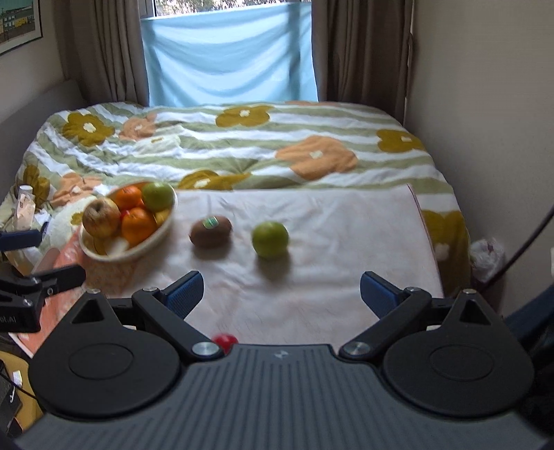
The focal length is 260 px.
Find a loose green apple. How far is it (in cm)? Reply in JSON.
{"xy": [270, 240], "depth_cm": 34.2}
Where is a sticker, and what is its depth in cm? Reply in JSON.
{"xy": [210, 221], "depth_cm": 36.9}
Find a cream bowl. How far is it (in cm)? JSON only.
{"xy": [162, 231], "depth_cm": 36.2}
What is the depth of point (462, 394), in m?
0.033
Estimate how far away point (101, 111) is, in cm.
119.2
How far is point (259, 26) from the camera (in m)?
1.244
